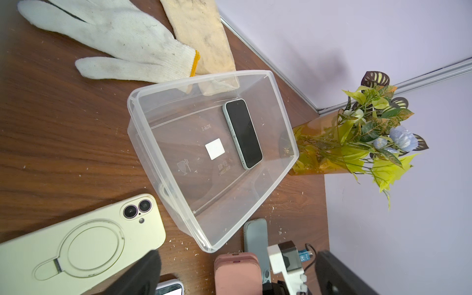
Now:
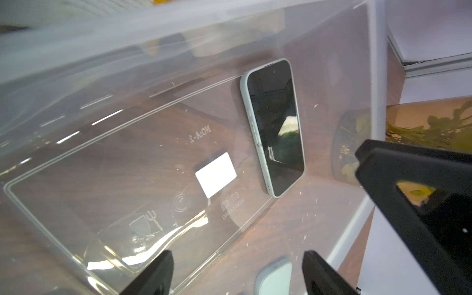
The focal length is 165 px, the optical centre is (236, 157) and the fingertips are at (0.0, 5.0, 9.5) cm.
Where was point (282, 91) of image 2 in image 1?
[242, 113]
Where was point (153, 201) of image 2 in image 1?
[187, 155]
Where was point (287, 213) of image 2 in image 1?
[257, 184]
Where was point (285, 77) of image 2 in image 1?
[243, 107]
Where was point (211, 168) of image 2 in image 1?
[212, 144]
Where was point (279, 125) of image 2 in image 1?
[242, 128]
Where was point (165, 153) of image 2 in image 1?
[191, 134]
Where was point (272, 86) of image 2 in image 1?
[237, 110]
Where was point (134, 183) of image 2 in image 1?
[179, 145]
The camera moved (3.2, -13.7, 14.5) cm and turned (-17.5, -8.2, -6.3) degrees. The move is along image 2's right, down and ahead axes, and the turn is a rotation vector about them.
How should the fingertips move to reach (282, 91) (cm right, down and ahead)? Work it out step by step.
Same point in image 1: (242, 113)
Lens distortion: small
With the camera's turn undone = (242, 113) rotated by (17.5, 8.2, 6.3) degrees = (277, 53)
Disparity in y = 53 − 91 = -38 px
Pixels from centre = 53 − 157 = -104 px
Depth = (focal length × move down − pixels from centre × move ahead) / disparity = (165 × (-13.7) − (-104) × 14.5) / (-38) = (-2260.5 − (-1508)) / (-38) = -752.5 / (-38) = 19.8 cm
Right of the camera ≈ 5.6 cm
Down from the camera ≈ -7.4 cm
From the fingertips = (right, down, depth) − fingertips = (5.6, -7.4, 19.8) − (0.0, 5.0, 9.5) = (5.6, -12.4, 10.3) cm
Between the fingers? no
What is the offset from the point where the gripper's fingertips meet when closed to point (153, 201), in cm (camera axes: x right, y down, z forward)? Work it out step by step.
Same point in image 1: (187, 155)
Lens distortion: small
With the camera's turn undone = (187, 155) rotated by (17.5, 8.2, 6.3) degrees = (213, 99)
Disparity in y = 99 − 201 = -102 px
Pixels from centre = 99 − 157 = -58 px
Depth = (focal length × move down − pixels from centre × move ahead) / disparity = (165 × (-13.7) − (-58) × 14.5) / (-102) = (-2260.5 − (-841)) / (-102) = -1419.5 / (-102) = 13.9 cm
Right of the camera ≈ -6.9 cm
Down from the camera ≈ 3.4 cm
From the fingertips = (right, down, depth) − fingertips = (-6.9, 3.4, 13.9) − (0.0, 5.0, 9.5) = (-6.9, -1.6, 4.4) cm
Between the fingers? no
